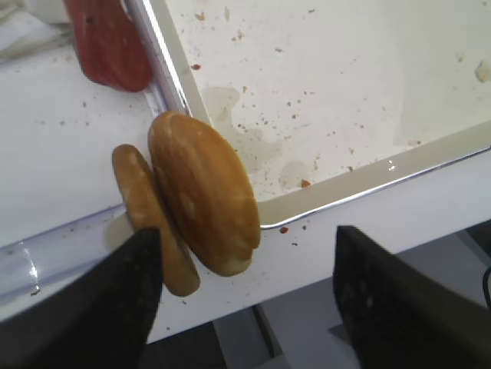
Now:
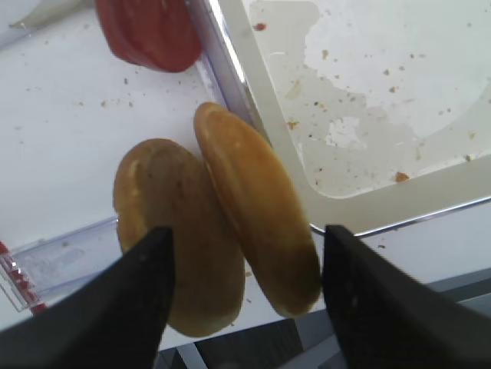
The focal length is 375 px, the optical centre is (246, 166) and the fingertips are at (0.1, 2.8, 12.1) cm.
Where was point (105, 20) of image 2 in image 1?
[81, 47]
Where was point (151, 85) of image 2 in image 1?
[106, 108]
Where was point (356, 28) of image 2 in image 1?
[266, 71]
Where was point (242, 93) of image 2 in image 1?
[183, 111]
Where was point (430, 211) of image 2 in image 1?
[327, 203]
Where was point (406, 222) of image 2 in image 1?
[311, 212]
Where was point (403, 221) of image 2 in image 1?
[310, 211]
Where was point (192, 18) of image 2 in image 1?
[146, 54]
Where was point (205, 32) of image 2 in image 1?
[155, 68]
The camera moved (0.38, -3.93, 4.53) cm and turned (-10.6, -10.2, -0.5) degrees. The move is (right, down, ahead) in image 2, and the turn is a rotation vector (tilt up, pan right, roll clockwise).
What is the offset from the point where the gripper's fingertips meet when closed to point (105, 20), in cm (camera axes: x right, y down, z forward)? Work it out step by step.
In image 1: (81, 47)
Lens distortion: small
Corrected for the turn = (81, 47) rotated by (10.6, 10.2, 0.5) degrees = (148, -26)
Disparity in y = -26 - 20 = -46 px
Pixels from centre = -26 - 166 = -192 px
Depth = (focal length × move down - pixels from centre × move ahead) / disparity = (375 × (-3.93) - (-192) × 4.53) / (-46) = (-1473.75 - (-869.76)) / (-46) = -603.99 / (-46) = 13.1 cm
Right of the camera = (x - centre x) × depth / focal length = (105 - 246) × 13.1 / 375 = -4.9 cm
Down from the camera = (y - centre y) × depth / focal length = (20 - 166) × 13.1 / 375 = -5.1 cm
Offset = (right, down, depth) - fingertips = (-4.9, -5.1, 13.1) - (0.1, 2.8, 12.1) = (-5.0, -7.9, 1.0) cm
Between the fingers? no
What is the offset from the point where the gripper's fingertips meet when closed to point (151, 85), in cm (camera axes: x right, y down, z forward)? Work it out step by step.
In image 1: (106, 108)
Lens distortion: small
Corrected for the turn = (106, 108) rotated by (10.6, 10.2, 0.5) degrees = (174, 38)
Disparity in y = 38 - 85 = -47 px
Pixels from centre = 38 - 166 = -128 px
Depth = (focal length × move down - pixels from centre × move ahead) / disparity = (375 × (-3.93) - (-128) × 4.53) / (-47) = (-1473.75 - (-579.84)) / (-47) = -893.91 / (-47) = 19.0 cm
Right of the camera = (x - centre x) × depth / focal length = (151 - 246) × 19.0 / 375 = -4.8 cm
Down from the camera = (y - centre y) × depth / focal length = (85 - 166) × 19.0 / 375 = -4.1 cm
Offset = (right, down, depth) - fingertips = (-4.8, -4.1, 19.0) - (0.1, 2.8, 12.1) = (-4.9, -6.9, 6.9) cm
Between the fingers? no
